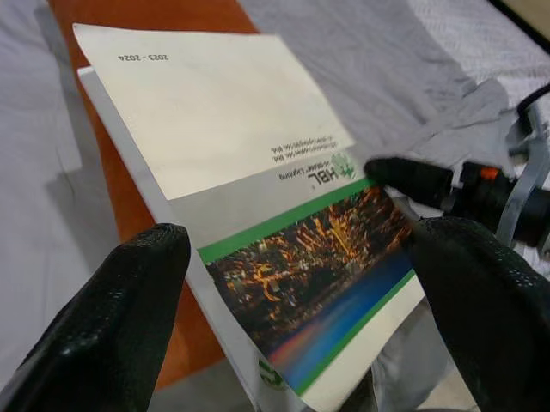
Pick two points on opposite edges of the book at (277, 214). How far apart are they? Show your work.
Physical size ≈ 28.6 cm
Opposite edges: (180, 31), (362, 375)
Apparent size = √((362 − 180)² + (375 − 31)²) = 389 px
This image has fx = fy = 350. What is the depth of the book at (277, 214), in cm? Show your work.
Distance = focal length × physical size / apparent size = 350 × 28.6 / 389 = 25.7 cm
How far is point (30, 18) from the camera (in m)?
0.389
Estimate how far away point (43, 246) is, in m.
0.272
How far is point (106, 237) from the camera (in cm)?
29.2
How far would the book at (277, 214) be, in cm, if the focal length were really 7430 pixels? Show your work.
Distance = focal length × physical size / apparent size = 7430 × 28.6 / 389 = 546.3 cm
